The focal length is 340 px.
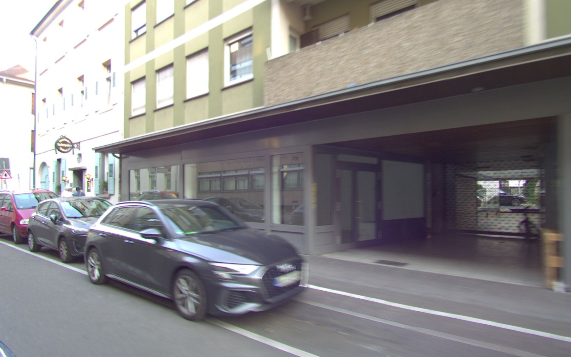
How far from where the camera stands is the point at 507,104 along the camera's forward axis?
5.38m

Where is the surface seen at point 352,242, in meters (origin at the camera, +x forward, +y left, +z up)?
(8.46, -1.66, -1.56)

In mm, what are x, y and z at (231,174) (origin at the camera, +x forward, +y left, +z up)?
(16926, 2746, 223)

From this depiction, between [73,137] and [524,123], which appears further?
[73,137]

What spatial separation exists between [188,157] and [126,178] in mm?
4160

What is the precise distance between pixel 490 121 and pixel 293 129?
12.8 ft

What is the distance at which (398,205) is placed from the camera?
11.6m

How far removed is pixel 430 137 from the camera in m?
7.31

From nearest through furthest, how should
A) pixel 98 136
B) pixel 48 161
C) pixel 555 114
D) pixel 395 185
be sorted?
pixel 555 114 < pixel 395 185 < pixel 98 136 < pixel 48 161

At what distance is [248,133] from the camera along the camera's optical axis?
8966mm

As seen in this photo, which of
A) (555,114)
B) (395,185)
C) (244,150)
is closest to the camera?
(555,114)

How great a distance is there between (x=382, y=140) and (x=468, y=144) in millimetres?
2256

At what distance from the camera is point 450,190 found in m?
12.7

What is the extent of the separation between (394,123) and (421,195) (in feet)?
18.0

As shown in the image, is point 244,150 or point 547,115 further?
point 244,150

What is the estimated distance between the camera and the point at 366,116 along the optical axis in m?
6.86

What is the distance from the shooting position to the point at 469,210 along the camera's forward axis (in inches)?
568

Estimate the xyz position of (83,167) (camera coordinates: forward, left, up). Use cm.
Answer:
(1566, 970, 52)

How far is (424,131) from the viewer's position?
22.1 ft

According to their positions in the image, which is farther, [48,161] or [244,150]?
[48,161]

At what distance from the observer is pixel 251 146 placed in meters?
8.85

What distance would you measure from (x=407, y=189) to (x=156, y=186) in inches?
401

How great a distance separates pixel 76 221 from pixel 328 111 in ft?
20.3
